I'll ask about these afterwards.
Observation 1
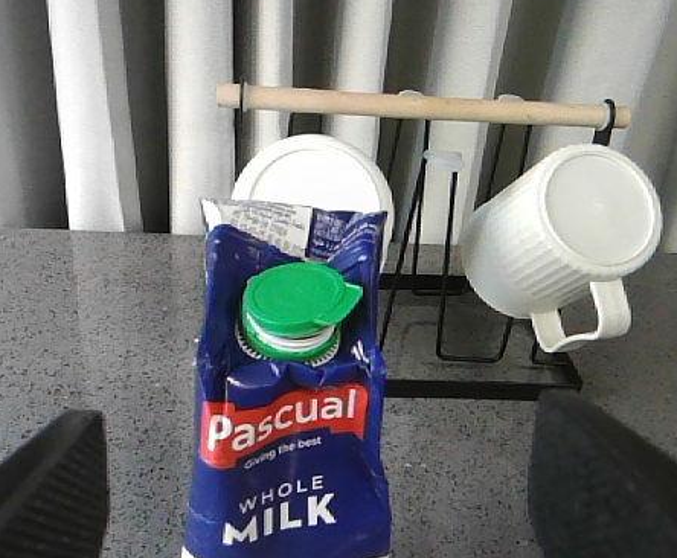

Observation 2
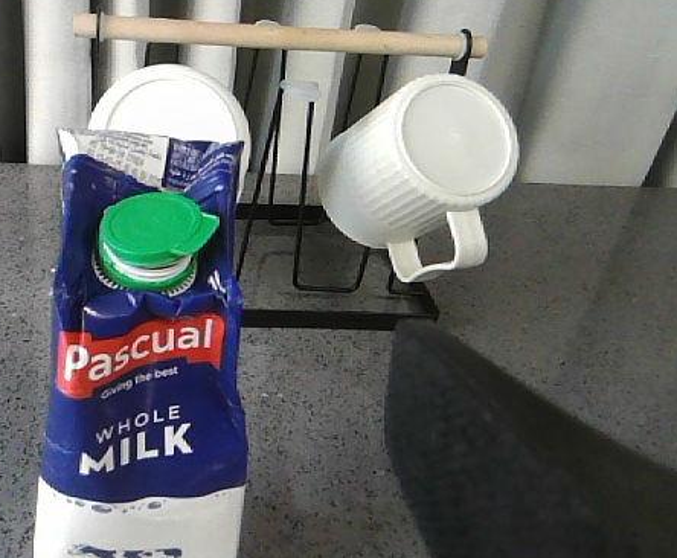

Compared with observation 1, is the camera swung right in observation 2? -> Yes
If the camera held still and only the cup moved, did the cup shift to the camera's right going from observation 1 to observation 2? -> No
